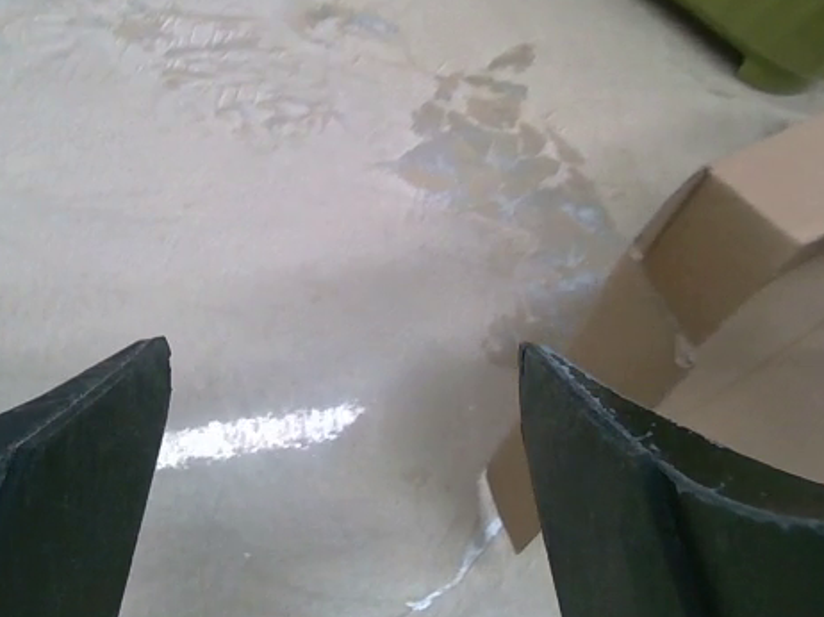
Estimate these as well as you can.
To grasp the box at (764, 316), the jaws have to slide right.
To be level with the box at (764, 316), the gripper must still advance 11.0 centimeters.
